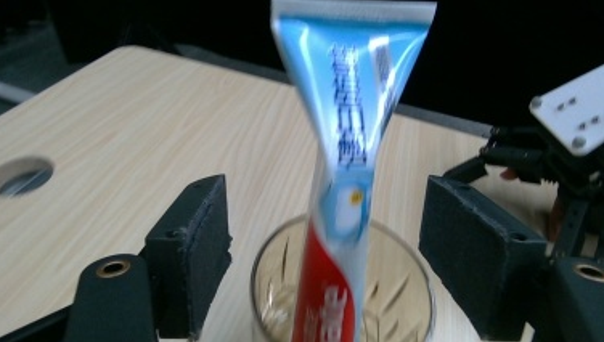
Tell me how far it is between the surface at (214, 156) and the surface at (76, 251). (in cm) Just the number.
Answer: 13.9
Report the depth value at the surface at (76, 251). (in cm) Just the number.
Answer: 24.7
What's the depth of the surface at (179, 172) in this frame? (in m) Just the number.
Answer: 0.315
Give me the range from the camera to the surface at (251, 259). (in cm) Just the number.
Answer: 26.1
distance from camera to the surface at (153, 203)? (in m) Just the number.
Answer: 0.287
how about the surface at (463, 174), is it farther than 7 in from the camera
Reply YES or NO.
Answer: YES
